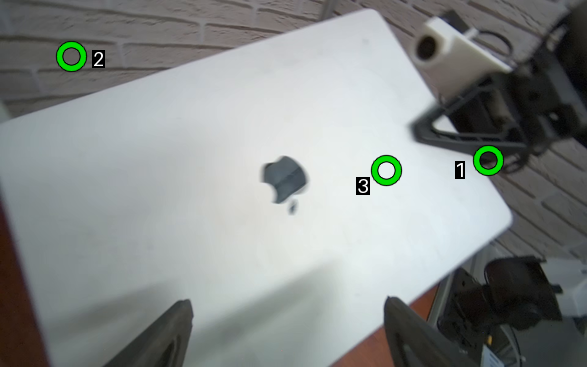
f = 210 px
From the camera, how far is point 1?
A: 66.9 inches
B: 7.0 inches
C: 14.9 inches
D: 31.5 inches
B
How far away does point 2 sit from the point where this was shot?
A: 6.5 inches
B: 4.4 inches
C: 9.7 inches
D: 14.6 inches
D
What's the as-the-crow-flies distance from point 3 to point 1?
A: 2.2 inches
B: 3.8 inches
B
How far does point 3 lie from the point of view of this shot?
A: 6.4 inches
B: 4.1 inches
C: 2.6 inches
A
